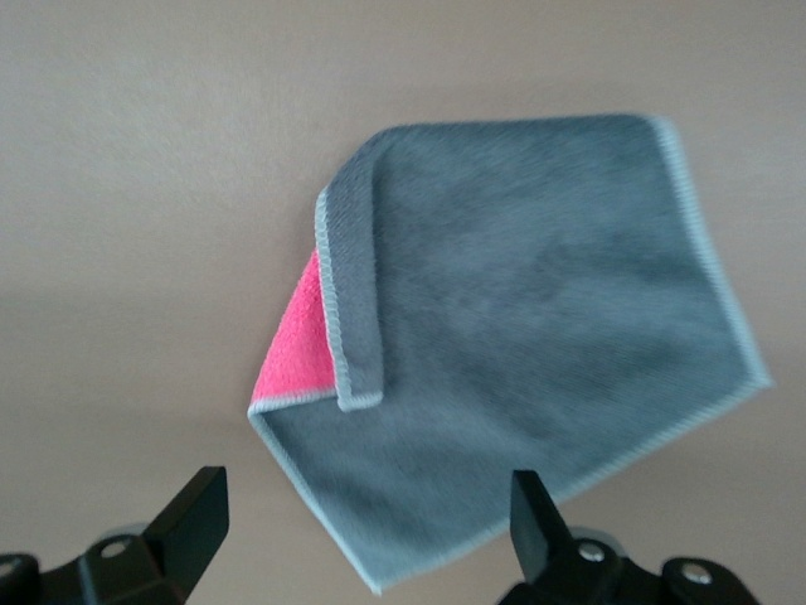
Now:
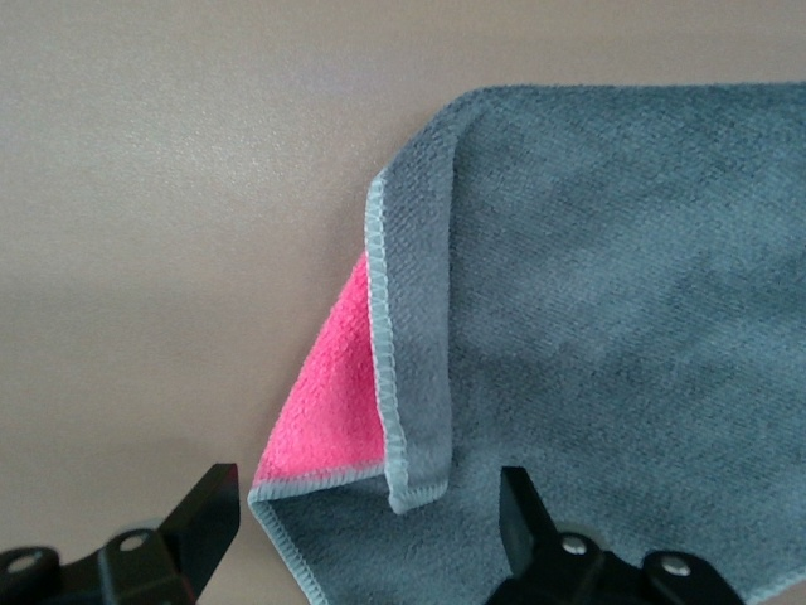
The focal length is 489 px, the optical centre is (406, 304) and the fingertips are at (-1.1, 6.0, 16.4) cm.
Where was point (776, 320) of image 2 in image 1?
[609, 277]
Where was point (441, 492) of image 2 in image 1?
[376, 400]
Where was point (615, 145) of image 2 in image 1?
[484, 161]
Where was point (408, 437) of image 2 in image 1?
[349, 363]
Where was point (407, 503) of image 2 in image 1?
[351, 406]
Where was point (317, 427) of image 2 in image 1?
[292, 362]
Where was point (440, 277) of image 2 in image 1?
[366, 257]
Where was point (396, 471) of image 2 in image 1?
[343, 385]
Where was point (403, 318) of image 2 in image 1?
[342, 285]
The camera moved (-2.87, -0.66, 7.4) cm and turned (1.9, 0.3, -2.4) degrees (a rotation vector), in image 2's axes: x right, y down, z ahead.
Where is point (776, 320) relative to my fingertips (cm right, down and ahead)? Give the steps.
Match in image 1: (609, 277)
Lens distortion: small
Corrected for the turn = (609, 277) rotated by (-1.9, -0.3, 2.4) degrees = (606, 302)
Parallax in x = 606 - 776 = -170 px
Pixels from centre = 606 - 406 = 200 px
Depth = (focal length * move right - pixels from centre * move ahead) / parallax = (489 * (-2.87) - 200 * 7.4) / (-170) = (-1403.43 - 1480) / (-170) = -2883.43 / (-170) = 17.0 cm
Right of the camera ~ 13.1 cm
Down from the camera ~ 0.6 cm
Offset = (right, down, depth) - fingertips = (13.1, 0.6, 17.0) - (-1.1, 6.0, 16.4) = (14.2, -5.4, 0.6) cm
Would closing now pinch that exact spot? no
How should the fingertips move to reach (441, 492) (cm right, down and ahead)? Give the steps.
Match in image 1: (376, 400)
Lens distortion: small
Corrected for the turn = (376, 400) rotated by (-1.9, -0.3, 2.4) degrees = (369, 416)
Parallax in y = 416 - 492 = -76 px
Pixels from centre = 416 - 304 = 112 px
Depth = (focal length * move down - pixels from centre * move ahead) / parallax = (489 * (-0.66) - 112 * 7.4) / (-76) = (-322.74 - 828.8) / (-76) = -1151.54 / (-76) = 15.2 cm
Right of the camera = (x - centre x) * depth / focal length = (441 - 406) * 15.2 / 489 = 1.1 cm
Down from the camera = (y - centre y) * depth / focal length = (492 - 304) * 15.2 / 489 = 5.8 cm
Offset = (right, down, depth) - fingertips = (1.1, 5.8, 15.2) - (-1.1, 6.0, 16.4) = (2.2, -0.2, -1.2) cm
Would closing now pinch that exact spot? maybe
